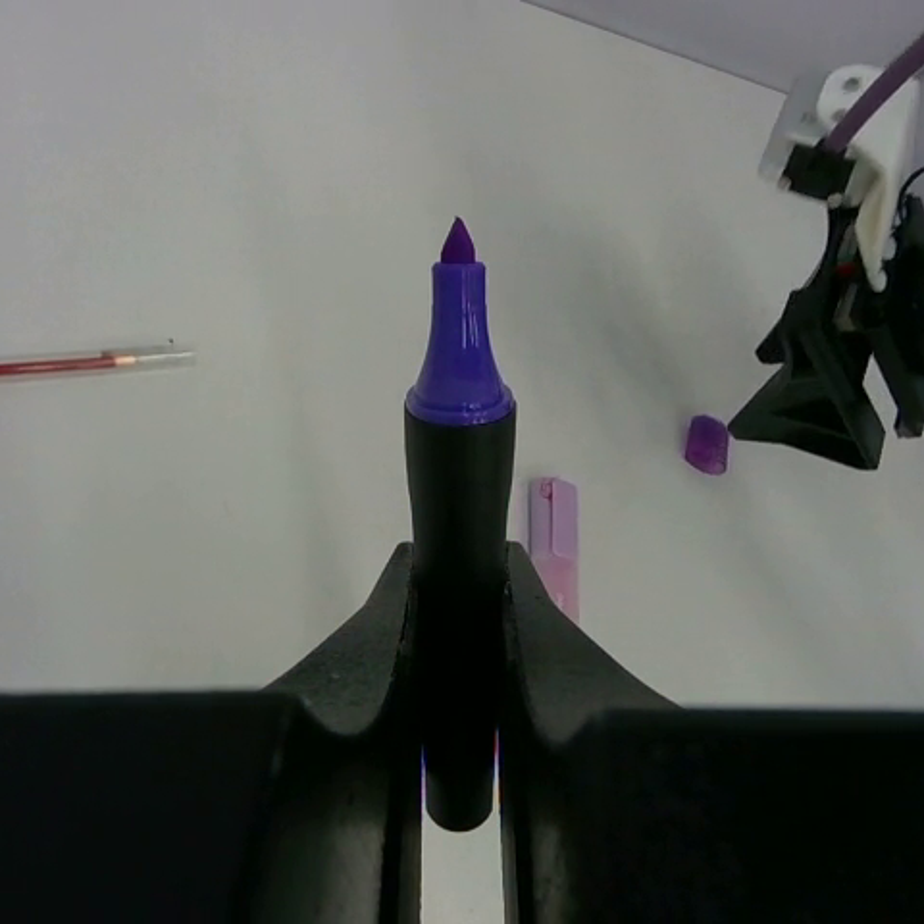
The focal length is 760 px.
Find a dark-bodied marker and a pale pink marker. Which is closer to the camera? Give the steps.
Dark-bodied marker: pixel (461, 403), depth ≈ 10.5 cm
Pale pink marker: pixel (555, 499), depth ≈ 37.1 cm
Depths: 10.5 < 37.1
Closer to the camera: dark-bodied marker
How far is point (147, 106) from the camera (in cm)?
37.4
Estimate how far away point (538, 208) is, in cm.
48.6
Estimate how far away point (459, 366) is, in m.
0.106
